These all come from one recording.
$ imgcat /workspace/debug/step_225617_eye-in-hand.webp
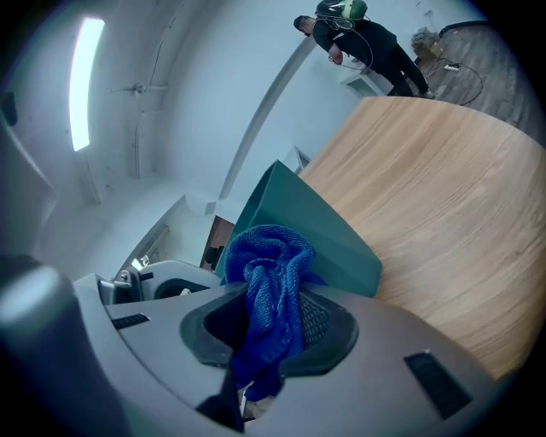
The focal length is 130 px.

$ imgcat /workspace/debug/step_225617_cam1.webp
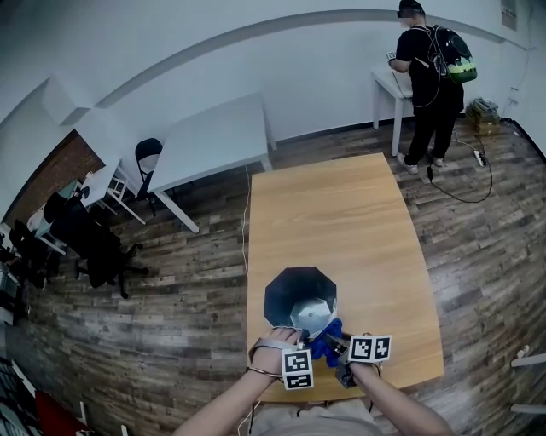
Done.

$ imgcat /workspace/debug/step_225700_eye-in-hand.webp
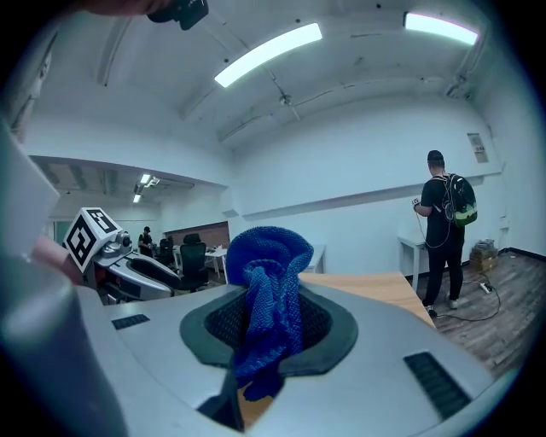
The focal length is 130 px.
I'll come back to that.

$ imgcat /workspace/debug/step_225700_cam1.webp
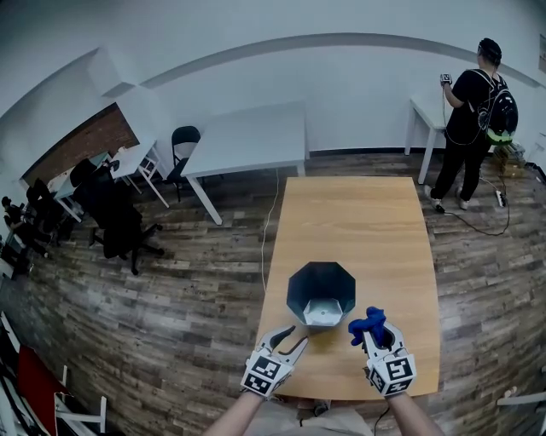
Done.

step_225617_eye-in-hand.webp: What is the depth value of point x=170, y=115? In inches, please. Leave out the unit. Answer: 61.5
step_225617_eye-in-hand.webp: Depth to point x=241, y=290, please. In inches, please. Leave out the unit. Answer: 3.2
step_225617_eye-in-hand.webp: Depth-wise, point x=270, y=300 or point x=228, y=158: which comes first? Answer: point x=270, y=300
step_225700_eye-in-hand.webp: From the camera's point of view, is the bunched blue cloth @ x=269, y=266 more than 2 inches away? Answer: yes
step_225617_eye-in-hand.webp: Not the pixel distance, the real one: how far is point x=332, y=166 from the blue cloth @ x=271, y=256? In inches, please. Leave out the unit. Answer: 25.5
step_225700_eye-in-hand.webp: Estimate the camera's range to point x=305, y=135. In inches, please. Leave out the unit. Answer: 84.0
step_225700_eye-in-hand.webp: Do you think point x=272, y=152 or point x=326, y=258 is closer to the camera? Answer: point x=326, y=258
